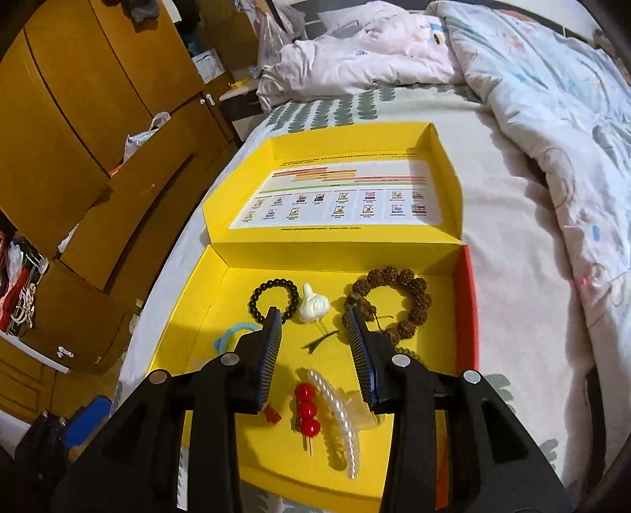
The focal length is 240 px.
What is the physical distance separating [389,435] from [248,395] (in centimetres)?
17.8

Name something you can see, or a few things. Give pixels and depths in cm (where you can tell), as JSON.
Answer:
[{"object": "box lid", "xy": [339, 197], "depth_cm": 32.2}, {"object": "rumpled duvet", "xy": [532, 99]}, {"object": "black bracelet", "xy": [274, 296]}]

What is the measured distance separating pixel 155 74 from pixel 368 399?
4.944ft

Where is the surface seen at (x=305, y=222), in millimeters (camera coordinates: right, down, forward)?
(-7, -38, 301)

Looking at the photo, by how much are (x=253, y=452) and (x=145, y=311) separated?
0.33m

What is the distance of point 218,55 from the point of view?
122.3 cm

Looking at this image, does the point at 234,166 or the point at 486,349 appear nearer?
the point at 486,349

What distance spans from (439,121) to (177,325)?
625 millimetres

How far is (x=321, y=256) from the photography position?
0.29 m

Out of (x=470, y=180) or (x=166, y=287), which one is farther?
(x=166, y=287)

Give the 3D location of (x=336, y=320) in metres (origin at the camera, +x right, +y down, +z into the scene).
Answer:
(0.027, 0.073, 0.257)

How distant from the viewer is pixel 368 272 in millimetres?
283

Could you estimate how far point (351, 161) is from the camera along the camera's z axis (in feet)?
1.31

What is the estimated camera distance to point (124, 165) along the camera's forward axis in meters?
0.69

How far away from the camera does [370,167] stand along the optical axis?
36.8 cm

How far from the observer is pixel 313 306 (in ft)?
0.80

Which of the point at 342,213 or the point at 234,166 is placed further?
the point at 234,166

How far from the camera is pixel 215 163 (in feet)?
4.61
